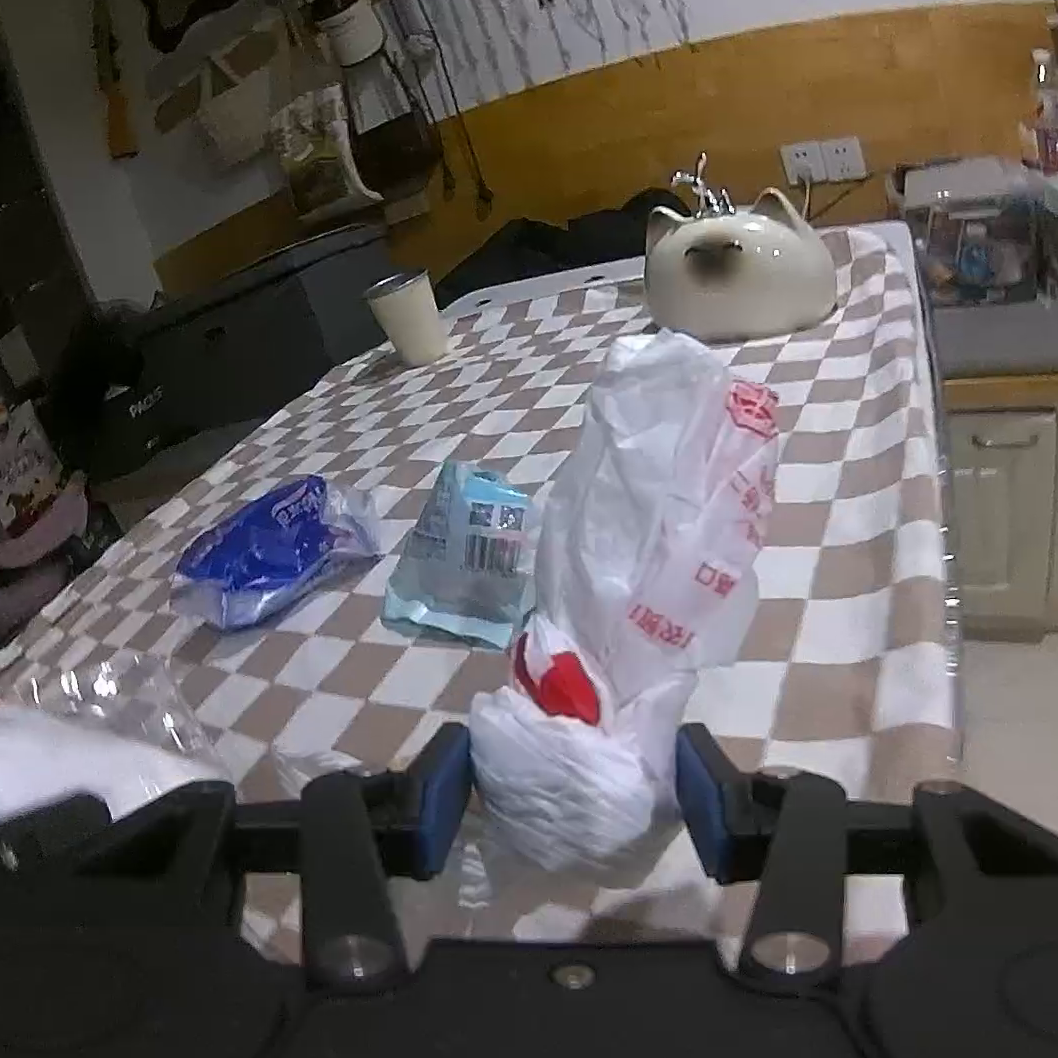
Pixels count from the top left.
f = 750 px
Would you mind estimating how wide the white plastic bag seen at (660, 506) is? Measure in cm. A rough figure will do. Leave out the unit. 4
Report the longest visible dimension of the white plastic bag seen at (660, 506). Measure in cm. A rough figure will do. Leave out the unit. 9
